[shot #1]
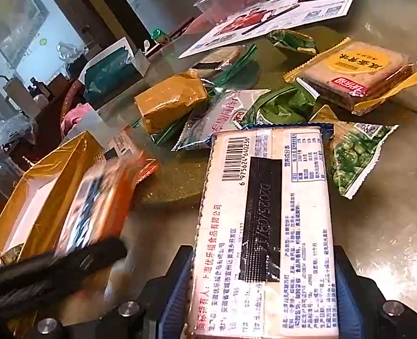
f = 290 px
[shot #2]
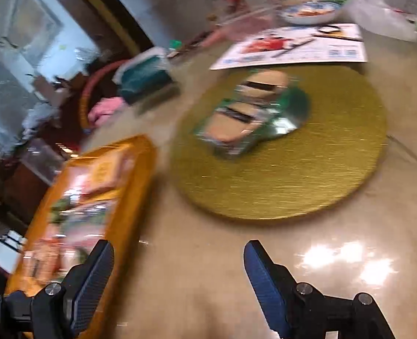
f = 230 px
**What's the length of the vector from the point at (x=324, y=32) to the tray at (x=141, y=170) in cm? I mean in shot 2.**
46.2 cm.

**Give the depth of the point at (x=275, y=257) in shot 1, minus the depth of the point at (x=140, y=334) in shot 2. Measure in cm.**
-9.1 cm.

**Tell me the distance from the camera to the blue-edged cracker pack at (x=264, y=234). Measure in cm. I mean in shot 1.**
10.7 cm.

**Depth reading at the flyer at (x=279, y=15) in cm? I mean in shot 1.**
42.6 cm.

